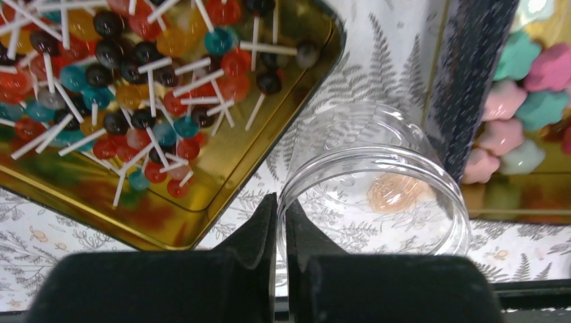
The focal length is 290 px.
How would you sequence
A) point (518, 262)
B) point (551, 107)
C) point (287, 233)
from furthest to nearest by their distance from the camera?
point (518, 262) > point (551, 107) > point (287, 233)

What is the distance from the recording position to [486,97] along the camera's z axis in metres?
0.117

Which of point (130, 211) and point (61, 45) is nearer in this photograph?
point (61, 45)

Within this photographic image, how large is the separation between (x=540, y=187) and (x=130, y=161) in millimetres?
264

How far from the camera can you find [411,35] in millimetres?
156

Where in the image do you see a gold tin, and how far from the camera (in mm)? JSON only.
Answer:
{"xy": [518, 202], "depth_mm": 170}

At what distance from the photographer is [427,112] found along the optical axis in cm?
17.2

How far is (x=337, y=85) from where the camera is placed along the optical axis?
172mm

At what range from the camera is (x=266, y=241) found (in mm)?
86

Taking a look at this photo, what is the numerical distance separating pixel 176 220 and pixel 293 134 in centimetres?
10.4

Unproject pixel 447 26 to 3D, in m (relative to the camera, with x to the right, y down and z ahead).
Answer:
(0.083, -0.071, 0.148)

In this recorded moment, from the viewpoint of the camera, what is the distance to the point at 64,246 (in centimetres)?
25.9

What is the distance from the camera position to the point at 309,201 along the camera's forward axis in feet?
0.717

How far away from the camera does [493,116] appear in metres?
0.159

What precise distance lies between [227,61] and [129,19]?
2.06 inches

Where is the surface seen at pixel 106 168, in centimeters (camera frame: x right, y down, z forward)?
(-12.3, 0.3, 19.6)

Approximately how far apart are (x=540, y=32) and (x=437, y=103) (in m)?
0.055

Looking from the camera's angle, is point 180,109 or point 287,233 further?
point 180,109
